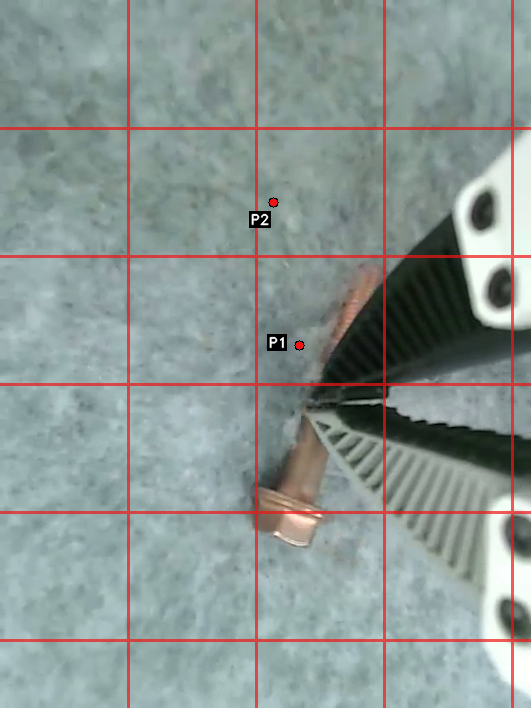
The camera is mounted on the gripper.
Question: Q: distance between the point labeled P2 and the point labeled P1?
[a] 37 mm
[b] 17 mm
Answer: a

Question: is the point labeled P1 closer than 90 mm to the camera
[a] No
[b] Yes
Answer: a

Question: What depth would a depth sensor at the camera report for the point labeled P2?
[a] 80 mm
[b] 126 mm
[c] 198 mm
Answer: b

